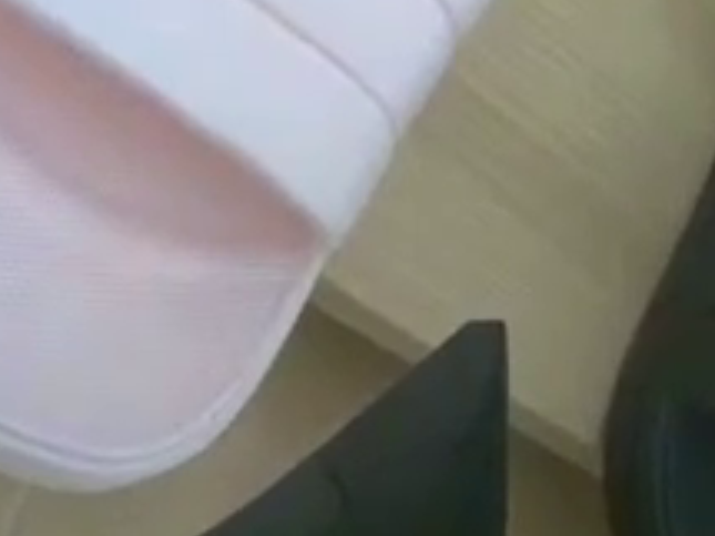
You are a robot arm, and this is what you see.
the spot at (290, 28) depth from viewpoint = 7.1in
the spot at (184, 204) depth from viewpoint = 7.4in
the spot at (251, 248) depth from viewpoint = 7.6in
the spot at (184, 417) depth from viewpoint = 7.3in
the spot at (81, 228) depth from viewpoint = 7.3in
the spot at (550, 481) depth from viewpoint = 11.5in
